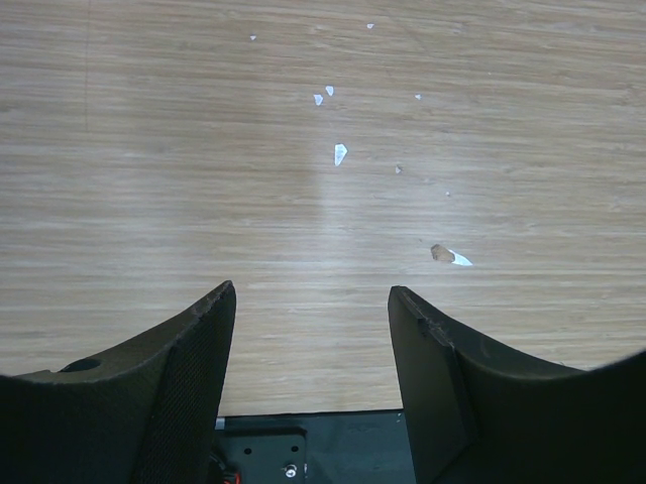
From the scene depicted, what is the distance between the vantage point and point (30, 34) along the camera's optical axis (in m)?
0.251

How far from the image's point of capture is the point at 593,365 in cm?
37.2

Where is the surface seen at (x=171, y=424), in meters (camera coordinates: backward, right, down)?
(-0.081, -0.031, 0.037)

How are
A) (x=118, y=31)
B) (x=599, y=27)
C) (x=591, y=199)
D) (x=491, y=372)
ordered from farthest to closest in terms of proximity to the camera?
(x=591, y=199) > (x=599, y=27) > (x=118, y=31) > (x=491, y=372)

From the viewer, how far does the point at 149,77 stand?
266 mm

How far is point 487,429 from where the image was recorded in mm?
68

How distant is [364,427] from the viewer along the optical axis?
0.355 metres

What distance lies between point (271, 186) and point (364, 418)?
222mm

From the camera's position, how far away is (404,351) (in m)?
0.126

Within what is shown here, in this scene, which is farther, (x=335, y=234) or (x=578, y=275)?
(x=578, y=275)

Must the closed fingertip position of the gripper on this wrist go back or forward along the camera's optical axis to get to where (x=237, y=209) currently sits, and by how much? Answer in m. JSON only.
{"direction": "forward", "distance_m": 0.146}

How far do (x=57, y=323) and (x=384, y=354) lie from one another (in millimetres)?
261

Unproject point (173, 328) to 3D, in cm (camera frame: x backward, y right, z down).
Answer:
(-9.9, -3.8, 2.1)

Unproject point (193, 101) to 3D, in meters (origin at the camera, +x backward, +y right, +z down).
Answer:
(-0.273, -0.091, -0.099)

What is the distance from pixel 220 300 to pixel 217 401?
1.22 inches

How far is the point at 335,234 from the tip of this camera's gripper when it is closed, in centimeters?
16.2

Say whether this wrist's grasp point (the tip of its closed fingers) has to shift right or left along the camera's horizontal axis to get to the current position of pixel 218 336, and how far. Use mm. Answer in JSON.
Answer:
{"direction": "left", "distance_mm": 29}

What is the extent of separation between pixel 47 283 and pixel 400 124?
287 mm

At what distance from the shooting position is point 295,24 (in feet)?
0.882

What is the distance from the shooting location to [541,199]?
323 millimetres

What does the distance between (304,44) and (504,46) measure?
0.485ft

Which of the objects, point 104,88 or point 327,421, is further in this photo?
point 327,421

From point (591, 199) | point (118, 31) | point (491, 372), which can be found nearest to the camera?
point (491, 372)

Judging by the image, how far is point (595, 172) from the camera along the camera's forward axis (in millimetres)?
323

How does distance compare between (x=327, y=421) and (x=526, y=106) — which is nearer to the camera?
(x=526, y=106)

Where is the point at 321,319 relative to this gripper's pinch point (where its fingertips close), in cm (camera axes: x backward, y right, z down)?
(-17.6, 0.1, 4.3)

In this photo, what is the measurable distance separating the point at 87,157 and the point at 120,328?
0.427ft
